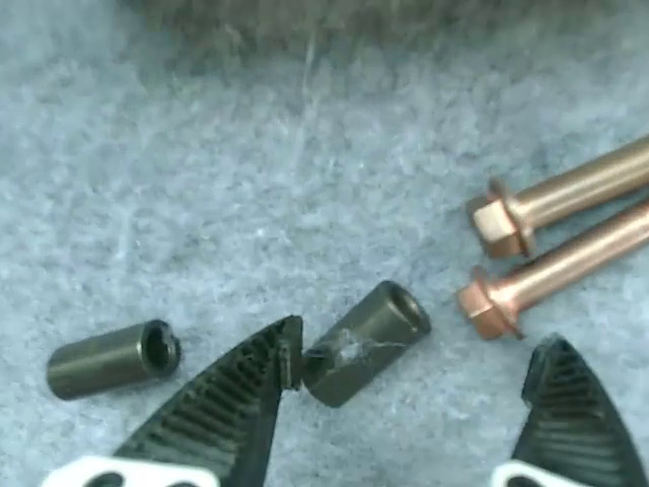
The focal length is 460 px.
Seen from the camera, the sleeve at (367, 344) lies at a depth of 4.6 in.
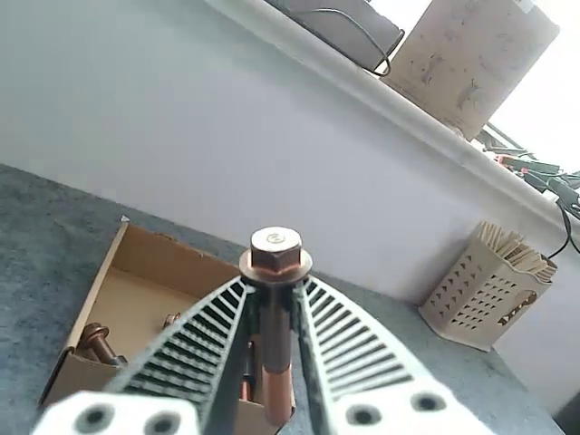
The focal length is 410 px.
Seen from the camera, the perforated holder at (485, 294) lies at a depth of 22.5 in.
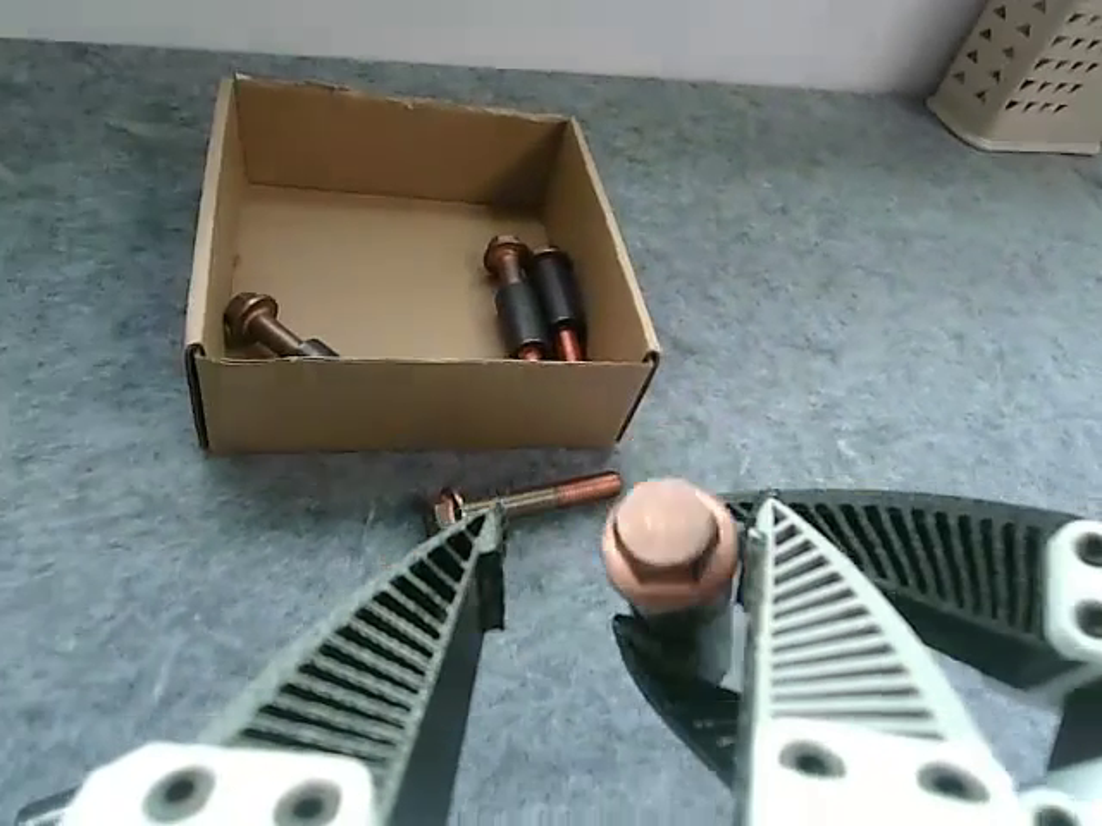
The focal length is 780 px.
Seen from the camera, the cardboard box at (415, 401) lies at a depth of 10.2 in.
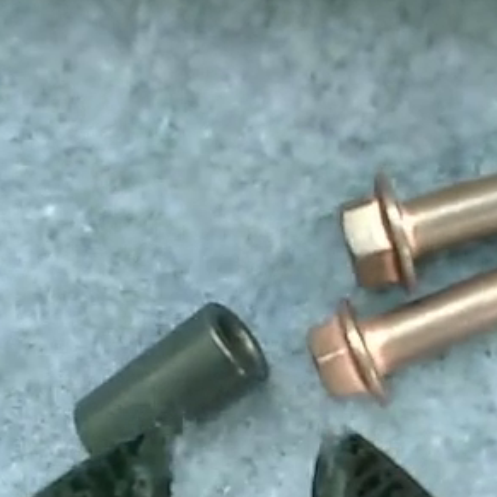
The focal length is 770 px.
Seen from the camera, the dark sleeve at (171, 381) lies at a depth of 5.4 in.
